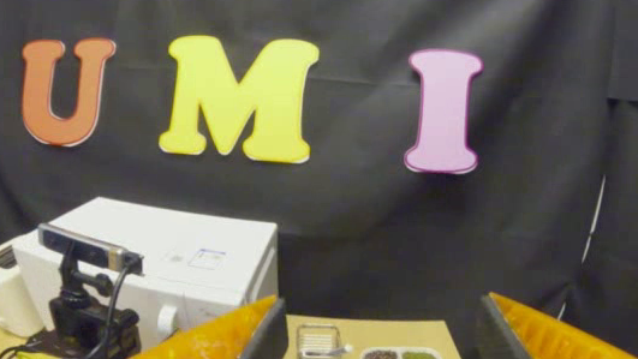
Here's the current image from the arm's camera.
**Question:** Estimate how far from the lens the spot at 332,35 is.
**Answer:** Estimated at 0.791 meters.

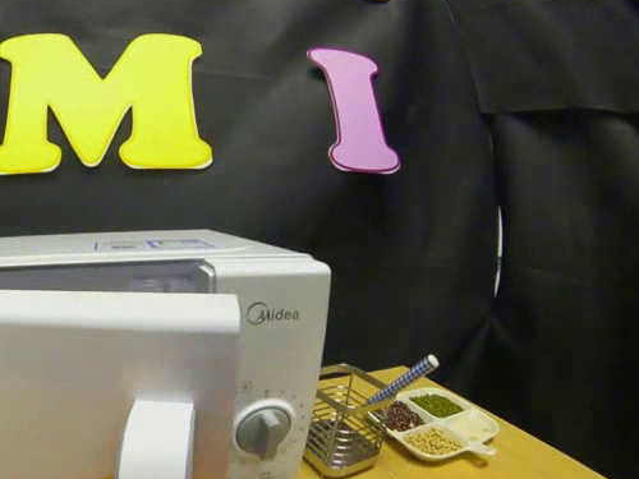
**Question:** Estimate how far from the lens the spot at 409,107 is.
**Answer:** Estimated at 0.811 meters.

